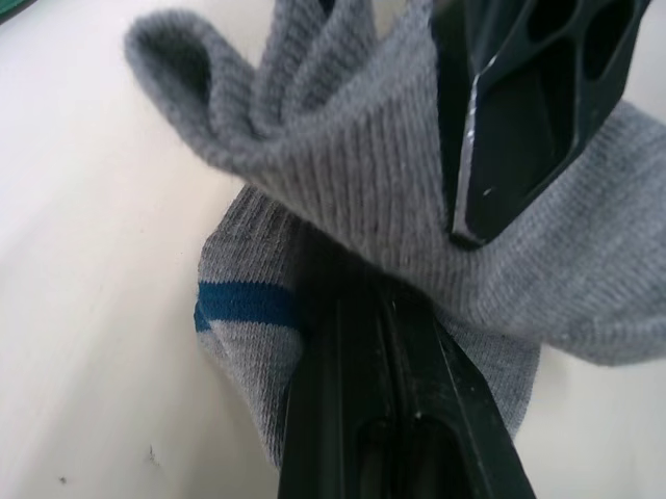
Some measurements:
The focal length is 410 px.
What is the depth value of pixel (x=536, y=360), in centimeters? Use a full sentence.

The camera is separated from pixel (x=536, y=360) by 8.9 cm.

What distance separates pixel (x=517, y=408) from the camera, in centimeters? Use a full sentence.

The distance between the lens and pixel (x=517, y=408) is 8.6 cm.

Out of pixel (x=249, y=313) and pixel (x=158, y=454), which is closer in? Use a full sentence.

Out of pixel (x=249, y=313) and pixel (x=158, y=454), closest to the camera is pixel (x=249, y=313).

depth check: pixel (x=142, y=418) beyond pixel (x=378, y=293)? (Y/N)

Y.

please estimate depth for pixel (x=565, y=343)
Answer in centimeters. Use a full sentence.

From the lens, pixel (x=565, y=343) is about 6.3 cm away.

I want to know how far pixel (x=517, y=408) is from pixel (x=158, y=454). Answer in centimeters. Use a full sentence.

In the real scene, pixel (x=517, y=408) and pixel (x=158, y=454) are separated by 8.3 cm, point to point.

